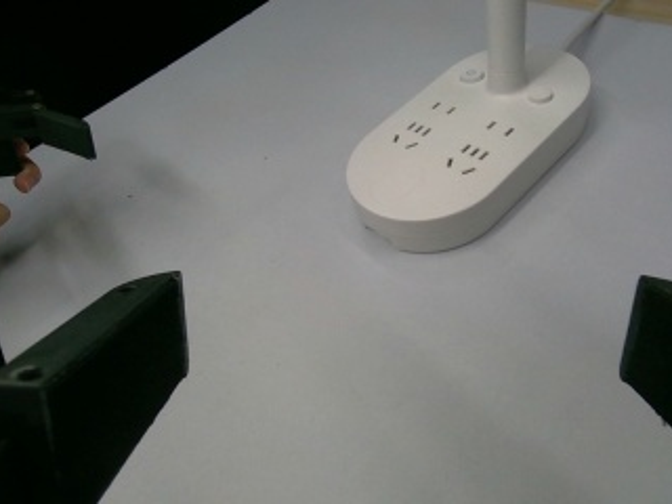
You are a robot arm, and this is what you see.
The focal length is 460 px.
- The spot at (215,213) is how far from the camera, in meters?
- Close to 0.348m.
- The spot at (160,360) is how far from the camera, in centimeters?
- I'd say 8.3cm.
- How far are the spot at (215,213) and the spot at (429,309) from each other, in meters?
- They're about 0.185m apart.
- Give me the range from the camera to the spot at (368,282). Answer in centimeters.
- Depth: 26.7cm.
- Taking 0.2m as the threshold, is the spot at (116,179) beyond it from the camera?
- Yes
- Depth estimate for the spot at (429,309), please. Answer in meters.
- It's 0.244m away.
